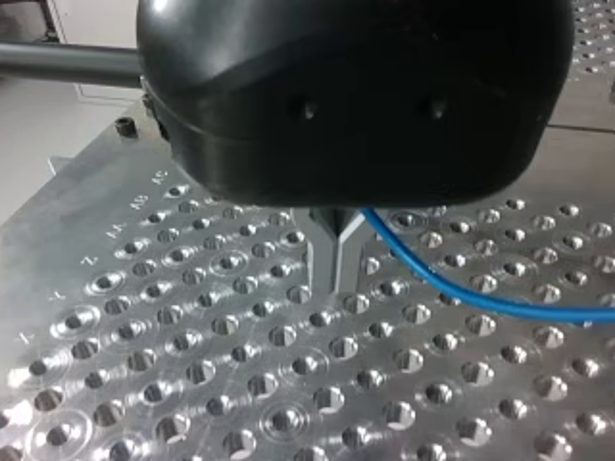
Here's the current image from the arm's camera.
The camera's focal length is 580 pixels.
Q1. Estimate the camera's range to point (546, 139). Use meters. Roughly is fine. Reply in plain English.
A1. From the lens, point (546, 139) is about 0.28 m away.

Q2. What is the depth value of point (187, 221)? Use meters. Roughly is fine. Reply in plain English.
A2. Seen from the camera, point (187, 221) lies at a depth of 0.24 m.

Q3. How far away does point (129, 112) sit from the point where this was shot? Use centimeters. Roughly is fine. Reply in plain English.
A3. The camera sees point (129, 112) at a depth of 32 cm.

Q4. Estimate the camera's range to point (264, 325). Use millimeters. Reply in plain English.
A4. Looking through the camera, point (264, 325) is about 190 mm away.

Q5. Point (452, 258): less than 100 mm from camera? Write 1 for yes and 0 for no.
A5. 0

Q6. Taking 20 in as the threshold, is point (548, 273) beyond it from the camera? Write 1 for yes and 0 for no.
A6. 0

